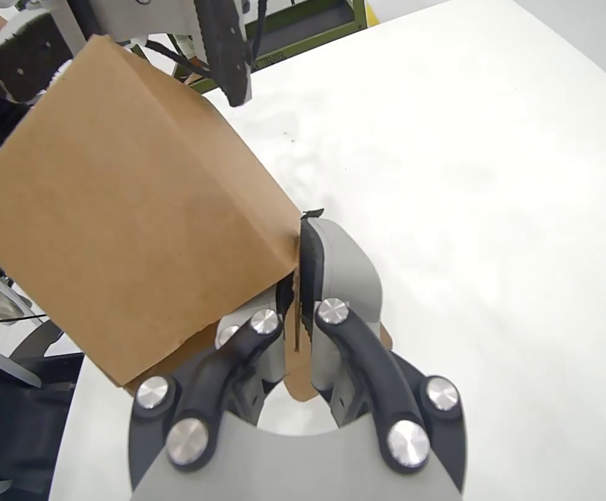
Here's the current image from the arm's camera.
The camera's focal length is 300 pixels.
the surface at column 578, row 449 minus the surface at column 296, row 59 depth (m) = -0.31
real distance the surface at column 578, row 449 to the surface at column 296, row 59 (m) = 0.56
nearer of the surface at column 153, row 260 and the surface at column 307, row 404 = surface at column 153, row 260
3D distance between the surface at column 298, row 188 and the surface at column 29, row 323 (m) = 1.15
